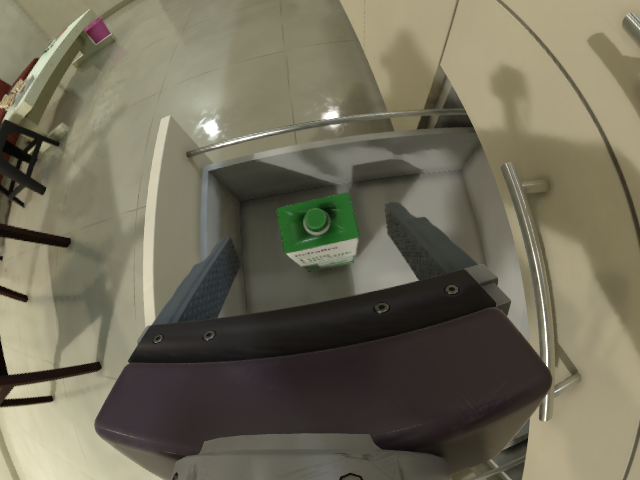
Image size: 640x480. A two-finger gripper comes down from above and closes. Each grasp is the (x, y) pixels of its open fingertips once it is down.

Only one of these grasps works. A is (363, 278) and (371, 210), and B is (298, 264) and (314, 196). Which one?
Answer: B

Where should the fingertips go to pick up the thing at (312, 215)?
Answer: [[312, 196], [325, 258]]

